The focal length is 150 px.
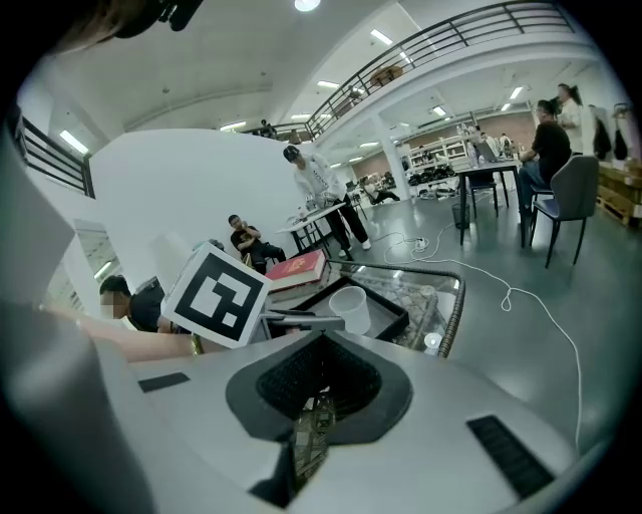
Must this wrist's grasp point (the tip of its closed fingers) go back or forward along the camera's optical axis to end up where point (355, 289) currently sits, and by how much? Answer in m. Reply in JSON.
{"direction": "forward", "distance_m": 0.173}

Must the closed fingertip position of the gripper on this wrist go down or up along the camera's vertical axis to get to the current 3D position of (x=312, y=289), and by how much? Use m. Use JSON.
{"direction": "down", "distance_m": 0.061}

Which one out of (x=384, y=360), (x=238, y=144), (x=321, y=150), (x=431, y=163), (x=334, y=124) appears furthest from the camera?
(x=321, y=150)

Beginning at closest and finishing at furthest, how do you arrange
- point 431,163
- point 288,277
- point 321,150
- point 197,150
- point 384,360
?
point 384,360 < point 288,277 < point 197,150 < point 431,163 < point 321,150

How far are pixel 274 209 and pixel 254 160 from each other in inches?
39.36

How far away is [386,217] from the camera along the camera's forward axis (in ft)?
9.728

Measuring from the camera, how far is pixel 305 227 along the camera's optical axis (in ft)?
5.090

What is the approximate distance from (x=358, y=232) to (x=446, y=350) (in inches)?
77.35

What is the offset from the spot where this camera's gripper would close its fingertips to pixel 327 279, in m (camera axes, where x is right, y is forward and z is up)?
(0.023, 0.421, -0.028)

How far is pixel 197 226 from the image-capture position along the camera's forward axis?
1811mm

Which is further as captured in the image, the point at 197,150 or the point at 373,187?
the point at 373,187

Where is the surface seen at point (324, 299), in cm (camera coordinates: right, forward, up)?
(0.5, 41.3, -12.0)

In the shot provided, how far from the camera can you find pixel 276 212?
2631mm

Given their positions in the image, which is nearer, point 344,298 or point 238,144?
point 344,298

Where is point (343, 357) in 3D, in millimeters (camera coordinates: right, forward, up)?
(12, 78, -58)

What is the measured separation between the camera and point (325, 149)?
438.1 centimetres

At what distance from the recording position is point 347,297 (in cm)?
28.8

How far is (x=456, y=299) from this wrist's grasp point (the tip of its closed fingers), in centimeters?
29.8

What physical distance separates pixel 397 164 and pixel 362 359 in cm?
425.2

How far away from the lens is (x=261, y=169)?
2.437 m

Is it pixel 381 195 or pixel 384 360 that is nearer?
pixel 384 360

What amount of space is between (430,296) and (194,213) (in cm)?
267.6

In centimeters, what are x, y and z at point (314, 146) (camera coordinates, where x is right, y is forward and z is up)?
(-28.6, 452.1, 378.0)

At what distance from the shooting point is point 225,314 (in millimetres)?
97

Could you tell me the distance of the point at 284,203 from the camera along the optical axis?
8.998ft

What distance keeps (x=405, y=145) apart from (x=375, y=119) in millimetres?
971

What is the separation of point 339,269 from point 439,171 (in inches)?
150.86
